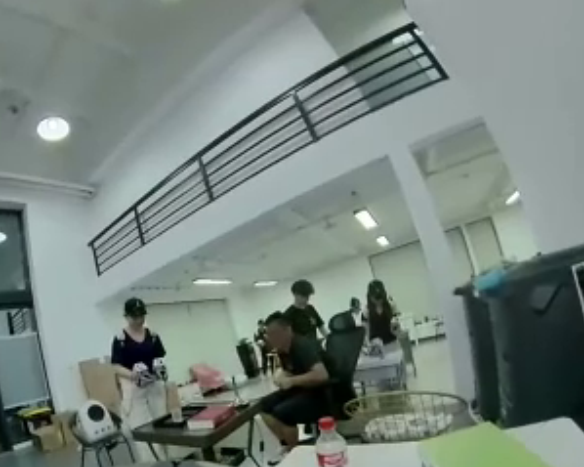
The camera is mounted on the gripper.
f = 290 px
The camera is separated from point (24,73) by 128.1 inches.
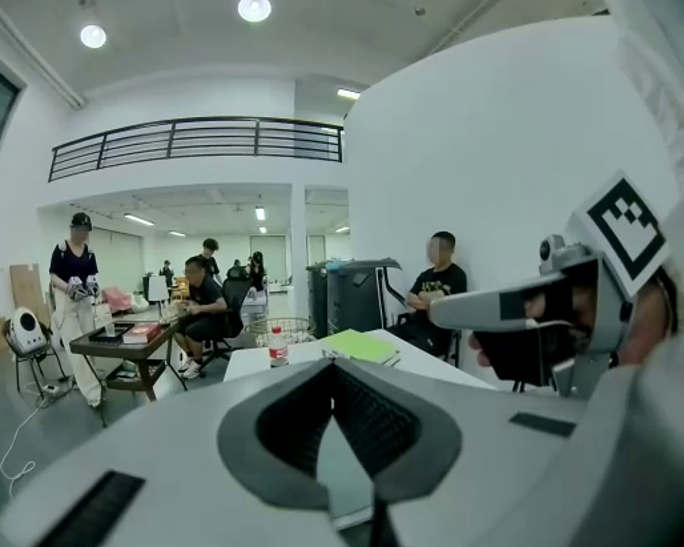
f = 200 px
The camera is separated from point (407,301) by 60.7 inches.
